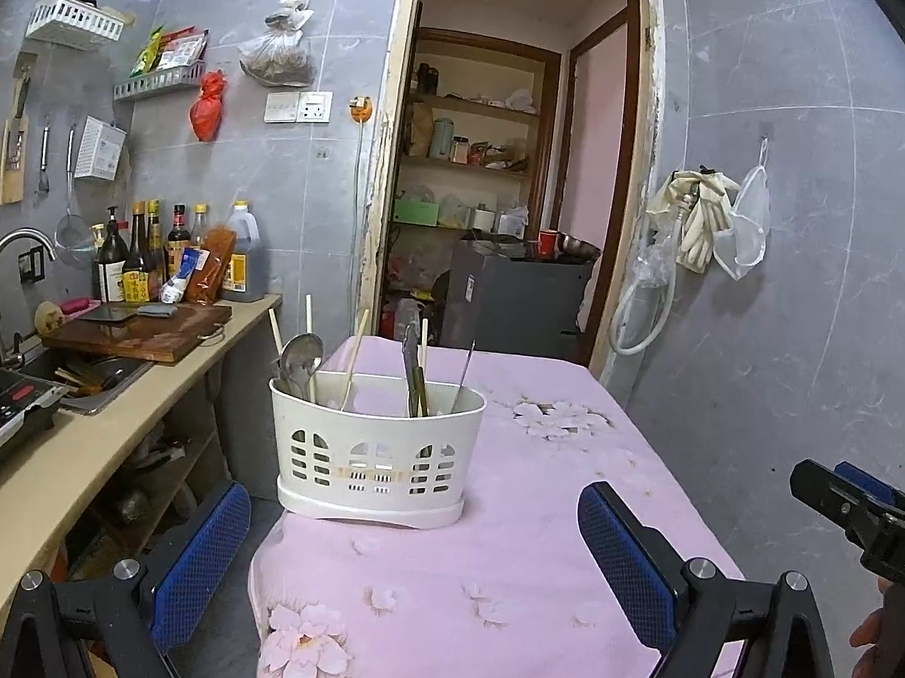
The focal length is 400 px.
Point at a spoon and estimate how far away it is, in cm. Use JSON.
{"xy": [300, 361], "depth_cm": 33.4}
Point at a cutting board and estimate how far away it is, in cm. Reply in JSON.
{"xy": [139, 336], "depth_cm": 59.5}
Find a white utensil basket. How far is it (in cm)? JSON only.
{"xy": [376, 451], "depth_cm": 32.0}
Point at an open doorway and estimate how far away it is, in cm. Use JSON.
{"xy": [518, 182], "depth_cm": 207.5}
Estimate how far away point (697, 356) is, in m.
0.81
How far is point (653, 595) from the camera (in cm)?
6.1
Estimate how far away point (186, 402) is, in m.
0.95
